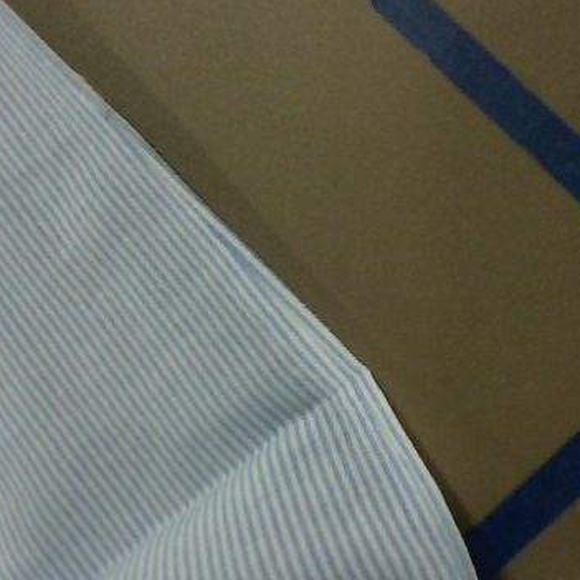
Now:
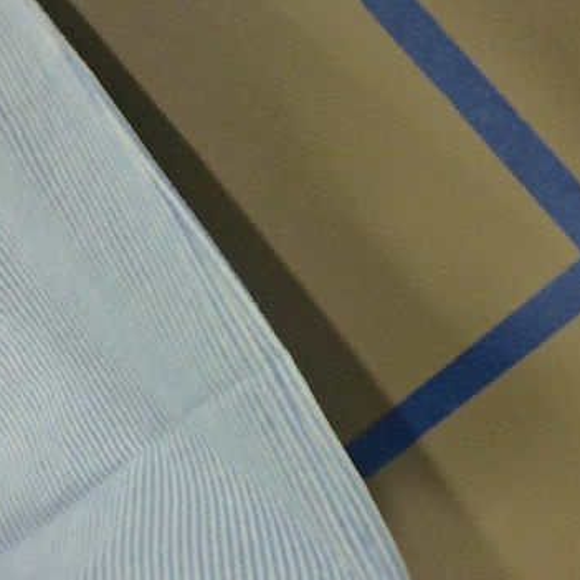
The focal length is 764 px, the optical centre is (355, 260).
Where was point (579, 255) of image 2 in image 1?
out of view
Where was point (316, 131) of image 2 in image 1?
[382, 198]
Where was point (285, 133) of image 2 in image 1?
[346, 202]
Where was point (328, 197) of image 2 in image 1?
[398, 271]
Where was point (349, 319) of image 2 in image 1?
[429, 411]
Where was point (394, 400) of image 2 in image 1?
[488, 505]
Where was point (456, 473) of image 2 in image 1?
out of view
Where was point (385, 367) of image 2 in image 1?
[476, 465]
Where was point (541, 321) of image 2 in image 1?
out of view
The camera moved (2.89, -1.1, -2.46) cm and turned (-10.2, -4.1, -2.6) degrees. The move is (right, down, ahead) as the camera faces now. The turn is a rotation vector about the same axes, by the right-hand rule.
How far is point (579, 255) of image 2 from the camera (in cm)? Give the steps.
Same point in image 1: out of view, so can't triangulate
Depth ≈ 17.5 cm
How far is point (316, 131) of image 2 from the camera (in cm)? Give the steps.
Same point in image 1: (382, 198)
Lens distortion: small
Without the rotation = (382, 198) rotated by (10.2, 4.1, 2.6) degrees = (445, 59)
Parallax in x = 445 - 316 = 129 px
Pixels from centre = 445 - 355 = 90 px
Depth = (focal length * move right - pixels from centre * move ahead) / parallax = (764 * 2.89 - 90 * (-2.46)) / 129 = (2207.96 - (-221.4)) / 129 = 2429.36 / 129 = 18.8 cm
